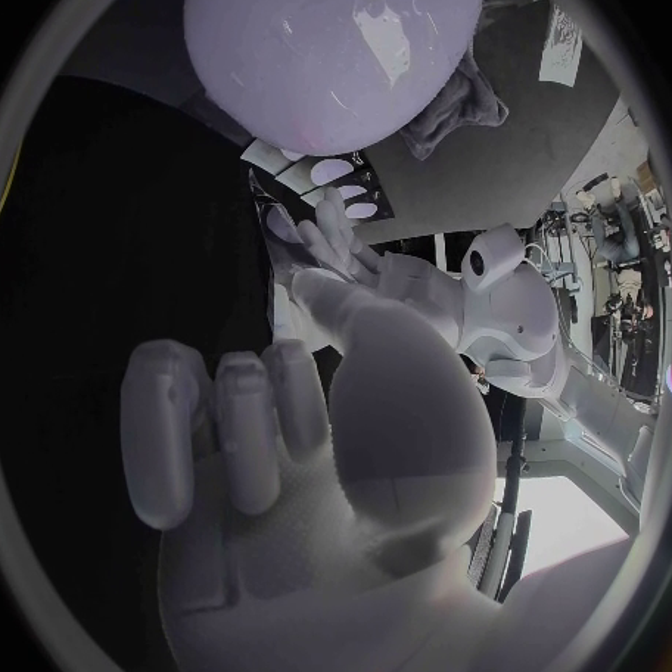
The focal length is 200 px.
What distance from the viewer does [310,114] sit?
0.239 ft

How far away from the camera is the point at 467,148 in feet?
0.774

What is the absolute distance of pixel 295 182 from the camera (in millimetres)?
335

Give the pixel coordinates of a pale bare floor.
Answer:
[571,528]

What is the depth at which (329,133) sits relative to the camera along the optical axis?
0.086m

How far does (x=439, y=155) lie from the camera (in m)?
0.265

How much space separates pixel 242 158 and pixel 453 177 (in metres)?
0.400

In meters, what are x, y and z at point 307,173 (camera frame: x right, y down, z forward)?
(-0.051, -0.241, 0.315)

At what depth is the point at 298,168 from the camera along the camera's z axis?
0.302 metres

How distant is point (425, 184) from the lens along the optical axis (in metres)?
0.347

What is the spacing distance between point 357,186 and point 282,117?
0.326m

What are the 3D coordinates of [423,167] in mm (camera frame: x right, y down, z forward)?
(166, -252, 299)

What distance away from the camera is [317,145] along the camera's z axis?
0.096 m
